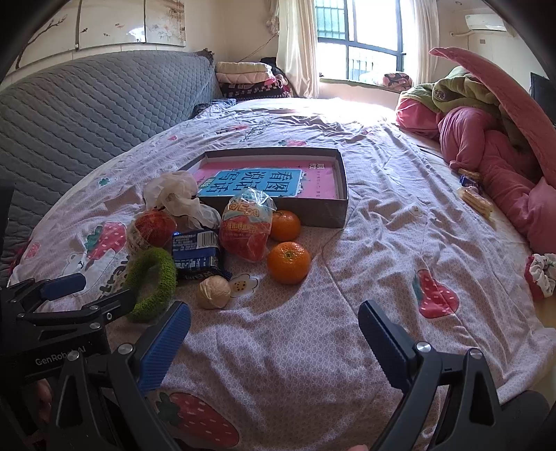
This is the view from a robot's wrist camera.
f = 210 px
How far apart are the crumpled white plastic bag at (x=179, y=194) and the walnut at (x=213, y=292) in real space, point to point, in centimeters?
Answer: 10.9cm
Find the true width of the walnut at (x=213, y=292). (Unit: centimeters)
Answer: 3.0cm
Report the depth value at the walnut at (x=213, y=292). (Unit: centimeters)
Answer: 16.9cm
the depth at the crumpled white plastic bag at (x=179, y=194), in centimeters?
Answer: 20.1cm
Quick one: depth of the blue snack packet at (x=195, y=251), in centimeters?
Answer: 20.9cm
